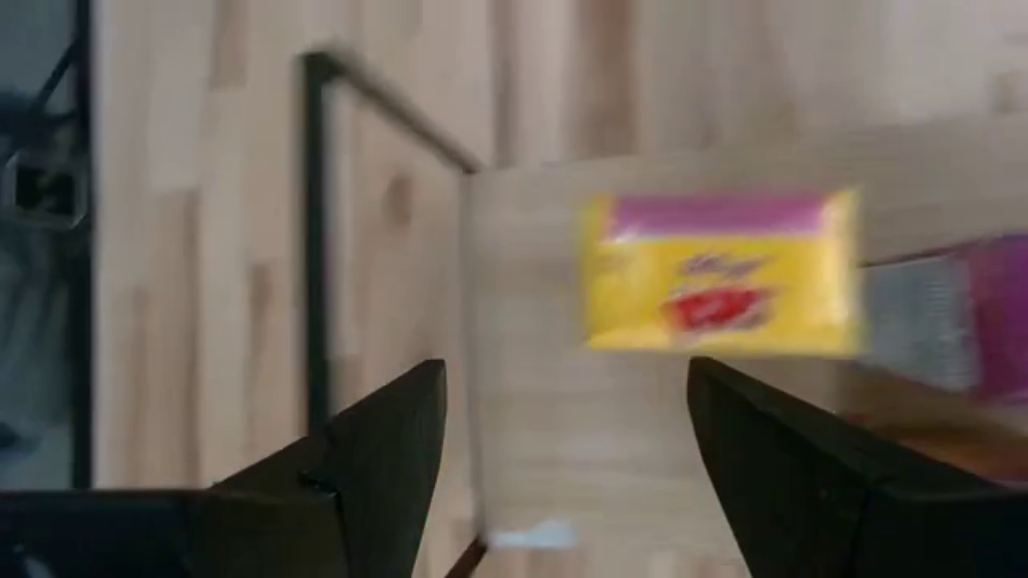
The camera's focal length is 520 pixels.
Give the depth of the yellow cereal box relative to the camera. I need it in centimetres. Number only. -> 13.2
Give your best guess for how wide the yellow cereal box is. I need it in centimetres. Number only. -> 4.0
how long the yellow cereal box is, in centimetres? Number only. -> 6.8
